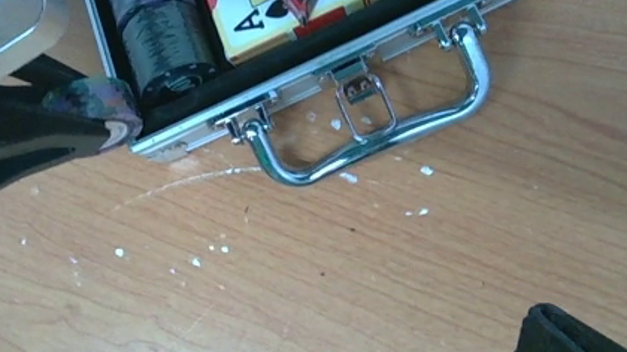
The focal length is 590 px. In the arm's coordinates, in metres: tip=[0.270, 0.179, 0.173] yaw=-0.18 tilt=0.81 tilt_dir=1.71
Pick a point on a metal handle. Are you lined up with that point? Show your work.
Metal handle: at (465, 38)
Where the gripper would land if lowered straight down: (382, 299)
Offset right in the image ≈ 0.042 m
Offset up in the image ≈ 0.100 m
Image right, in the arm's axes = (cos(yaw), sin(yaw)) = (cos(-0.18), sin(-0.18)) = (0.984, -0.179)
Image up, in the arm's axes = (-sin(yaw), cos(yaw)) = (0.179, 0.984)
Move = offset right × image right + offset up × image up = 0.042 × (0.984, -0.179) + 0.100 × (0.179, 0.984) = (0.059, 0.091) m
New position = tip + move = (0.270, 0.179) + (0.059, 0.091) = (0.329, 0.270) m
Length of the move = √(0.059² + 0.091²) = 0.108 m
Lined up (within 0.02 m)? 0.108 ≥ 0.02, so no
